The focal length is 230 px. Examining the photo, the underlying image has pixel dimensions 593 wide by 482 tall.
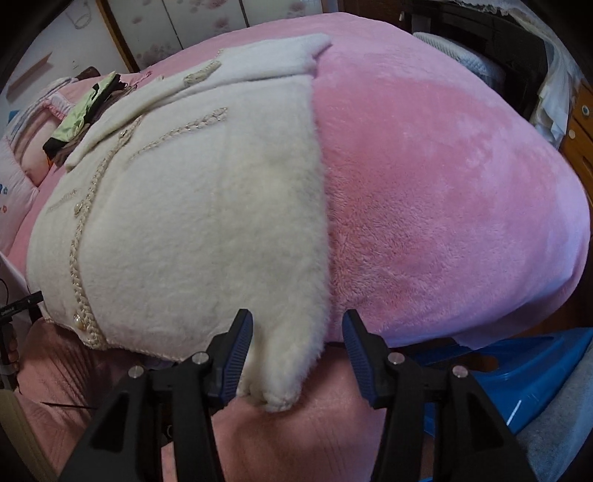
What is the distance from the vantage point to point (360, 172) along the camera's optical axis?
12.6cm

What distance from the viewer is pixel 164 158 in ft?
0.51

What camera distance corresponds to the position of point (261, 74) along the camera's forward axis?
0.21 m

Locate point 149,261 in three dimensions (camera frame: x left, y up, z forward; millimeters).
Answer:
(98, -4, 128)

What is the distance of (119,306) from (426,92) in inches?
12.94

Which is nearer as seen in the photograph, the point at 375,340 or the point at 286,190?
the point at 375,340

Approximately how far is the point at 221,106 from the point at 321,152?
12.1cm

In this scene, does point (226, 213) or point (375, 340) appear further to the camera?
point (226, 213)

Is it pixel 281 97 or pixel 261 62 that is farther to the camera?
pixel 261 62

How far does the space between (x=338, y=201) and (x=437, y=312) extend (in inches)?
3.28

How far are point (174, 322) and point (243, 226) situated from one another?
2.91 inches

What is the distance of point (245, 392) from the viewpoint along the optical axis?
11.1 centimetres

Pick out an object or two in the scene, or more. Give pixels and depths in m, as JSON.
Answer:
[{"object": "pink bed", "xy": [444, 185], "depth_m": 0.112}]

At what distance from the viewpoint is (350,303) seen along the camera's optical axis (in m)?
0.12

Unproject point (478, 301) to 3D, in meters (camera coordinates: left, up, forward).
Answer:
(-0.104, -0.026, 0.098)

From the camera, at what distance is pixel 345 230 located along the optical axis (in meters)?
0.12

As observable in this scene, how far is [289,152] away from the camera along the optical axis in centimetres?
12.3

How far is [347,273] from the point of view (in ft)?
0.38
